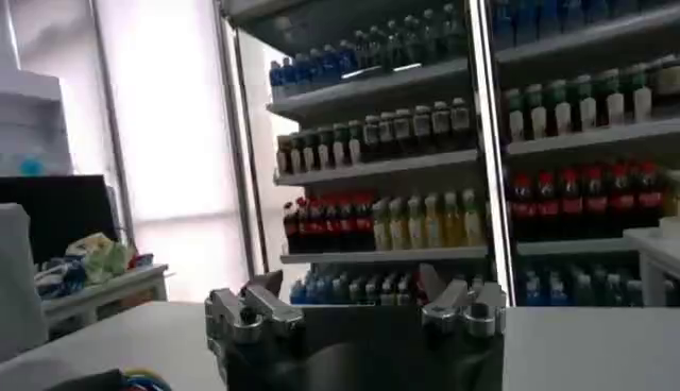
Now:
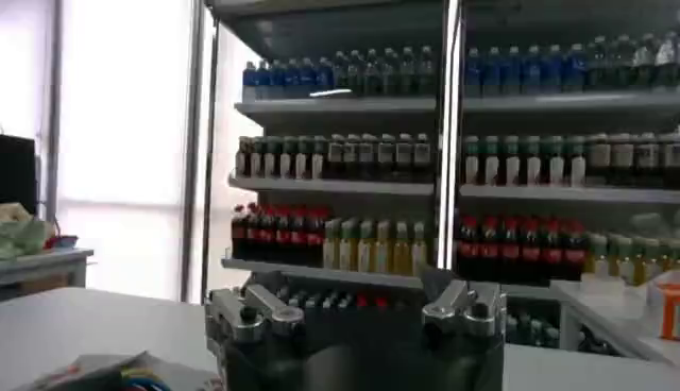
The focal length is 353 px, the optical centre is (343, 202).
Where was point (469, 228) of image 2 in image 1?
[522, 188]
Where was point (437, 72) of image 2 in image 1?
[463, 30]
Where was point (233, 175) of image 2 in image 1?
[277, 175]
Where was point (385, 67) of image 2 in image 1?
[407, 36]
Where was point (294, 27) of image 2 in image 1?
[309, 16]
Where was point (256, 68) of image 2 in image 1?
[281, 66]
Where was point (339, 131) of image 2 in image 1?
[372, 112]
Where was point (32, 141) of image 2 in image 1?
[101, 176]
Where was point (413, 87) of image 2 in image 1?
[441, 51]
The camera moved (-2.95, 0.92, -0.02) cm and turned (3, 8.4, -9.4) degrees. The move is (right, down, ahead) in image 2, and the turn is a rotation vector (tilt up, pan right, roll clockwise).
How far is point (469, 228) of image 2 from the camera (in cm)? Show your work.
In image 1: (522, 188)
Lens distortion: small
Corrected for the turn = (522, 188) rotated by (-3, -8.4, 9.4) degrees = (460, 230)
Parallax in x = 460 - 469 = -9 px, too small to triangulate
Depth ≈ 132.8 cm
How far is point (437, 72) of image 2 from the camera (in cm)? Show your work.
In image 1: (463, 30)
Lens distortion: small
Corrected for the turn = (463, 30) rotated by (-3, -8.4, 9.4) degrees = (429, 75)
Parallax in x = 429 - 437 = -8 px, too small to triangulate
Depth ≈ 142.1 cm
